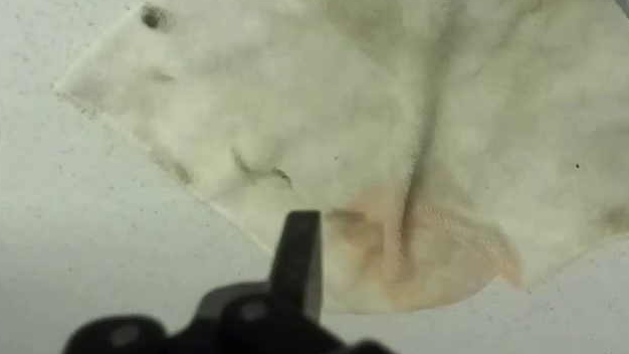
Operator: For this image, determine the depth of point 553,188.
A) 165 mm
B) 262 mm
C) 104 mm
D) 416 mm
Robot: D) 416 mm
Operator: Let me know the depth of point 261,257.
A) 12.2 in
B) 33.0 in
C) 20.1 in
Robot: C) 20.1 in
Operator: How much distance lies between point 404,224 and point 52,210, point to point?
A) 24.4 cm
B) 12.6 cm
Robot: A) 24.4 cm
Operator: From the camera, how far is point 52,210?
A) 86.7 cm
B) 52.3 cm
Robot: B) 52.3 cm
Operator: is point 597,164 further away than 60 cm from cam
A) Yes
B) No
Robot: B) No
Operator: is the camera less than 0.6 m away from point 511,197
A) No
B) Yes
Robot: B) Yes
